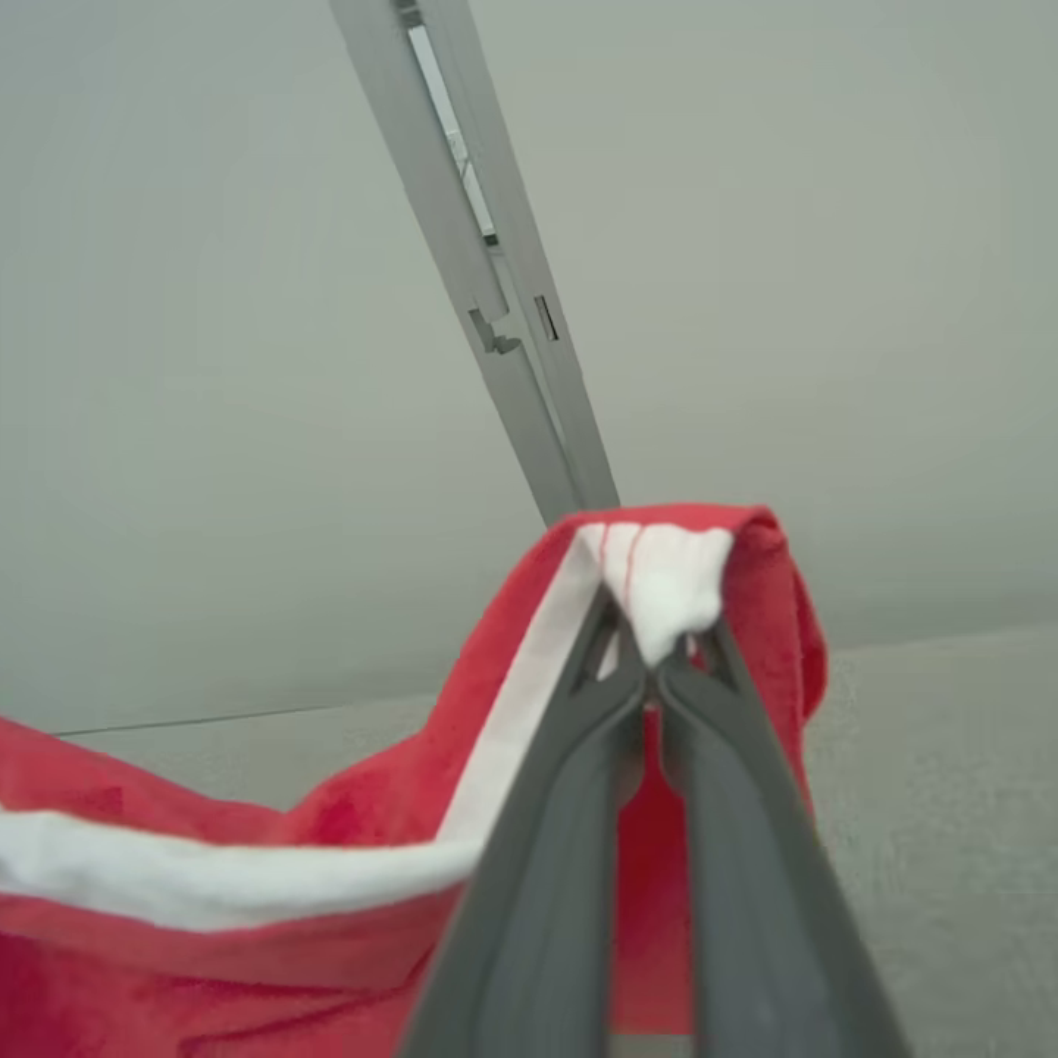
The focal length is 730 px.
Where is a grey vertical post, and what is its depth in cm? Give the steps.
Location: (478, 265)
Opposite edges: (436, 265), (536, 230)
Size in pixels = sqrt((536 - 436)**2 + (265 - 230)**2) = 106 px
Physical size ~ 8.0 cm
Distance = focal length * physical size / size in pixels = 730 * 8.0 / 106 = 55.1 cm
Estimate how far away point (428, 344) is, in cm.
58.0
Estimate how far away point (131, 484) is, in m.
0.71
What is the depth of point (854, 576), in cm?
67.1
